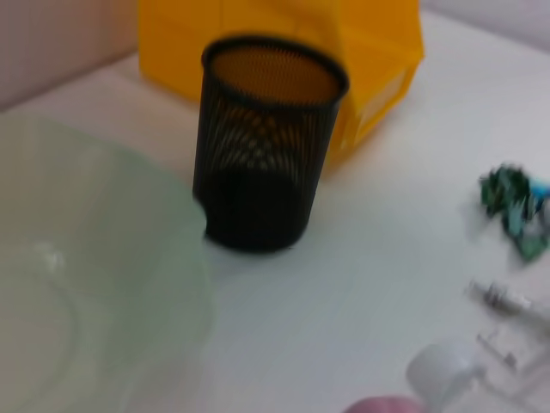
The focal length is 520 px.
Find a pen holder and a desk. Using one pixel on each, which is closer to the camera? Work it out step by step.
Pen holder: pixel (271, 155), depth ≈ 28.7 cm
Desk: pixel (361, 284), depth ≈ 32.4 cm
Depths: 28.7 < 32.4
Answer: pen holder
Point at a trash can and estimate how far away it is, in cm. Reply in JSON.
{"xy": [258, 198], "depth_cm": 30.4}
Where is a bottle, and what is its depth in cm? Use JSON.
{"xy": [443, 372], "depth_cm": 22.6}
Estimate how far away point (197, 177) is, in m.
0.320
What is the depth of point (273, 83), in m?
0.333
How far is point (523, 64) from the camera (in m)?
0.640
